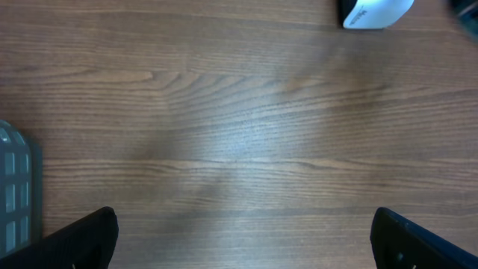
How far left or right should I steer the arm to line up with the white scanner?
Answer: Taken left-right from the claw, the white scanner is located 7.4 inches right.
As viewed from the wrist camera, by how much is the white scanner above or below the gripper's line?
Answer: In the gripper frame, the vertical correction needed to align with the white scanner is 3.0 inches up.
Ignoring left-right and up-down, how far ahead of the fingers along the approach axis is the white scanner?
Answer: Moving straight along its axis, the tool tip reaches the level of the white scanner after 12.9 inches.
